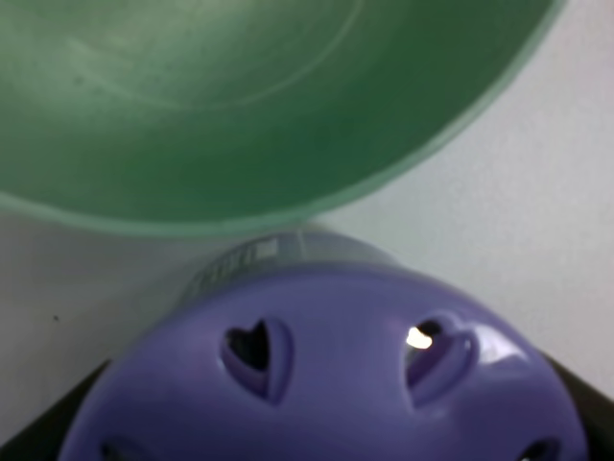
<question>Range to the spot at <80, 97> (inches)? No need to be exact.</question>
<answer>4 inches.</answer>
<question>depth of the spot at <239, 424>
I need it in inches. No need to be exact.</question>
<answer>3 inches.</answer>
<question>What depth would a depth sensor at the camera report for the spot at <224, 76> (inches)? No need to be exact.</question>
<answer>4 inches.</answer>
